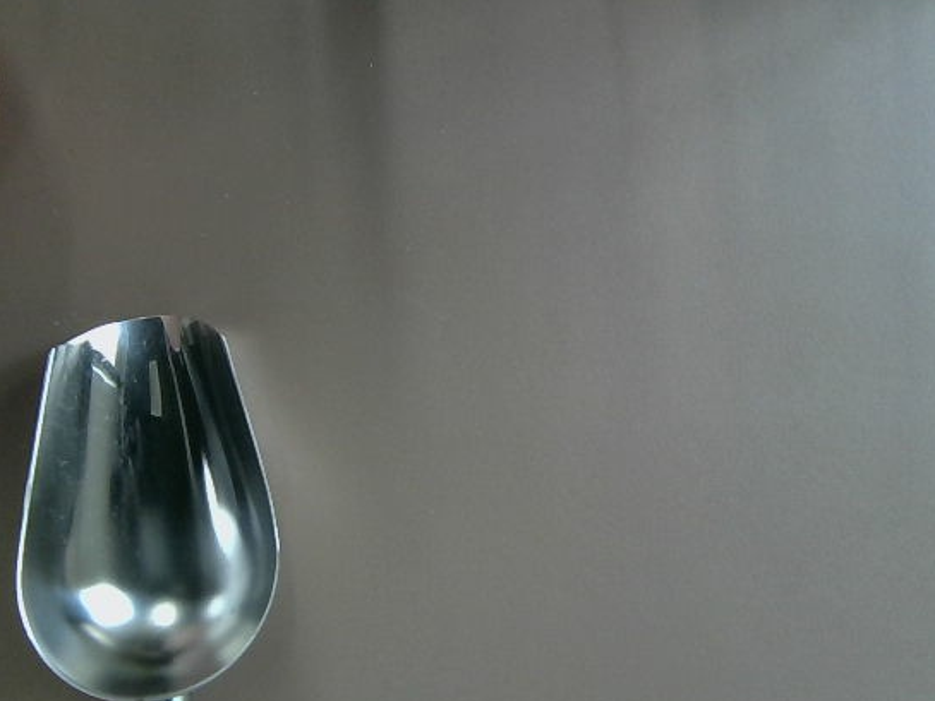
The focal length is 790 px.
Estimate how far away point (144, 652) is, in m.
0.300
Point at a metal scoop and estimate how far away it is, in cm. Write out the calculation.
Location: (146, 581)
Opposite edges: (130, 699), (178, 318)
Size in the image = √((178 - 130)² + (699 - 318)²) = 384 px
Real size ≈ 14.5 cm
Depth = focal length × real size / size in the image = 790 × 14.5 / 384 = 29.8 cm
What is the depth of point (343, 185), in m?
0.336
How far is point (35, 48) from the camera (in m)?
0.330
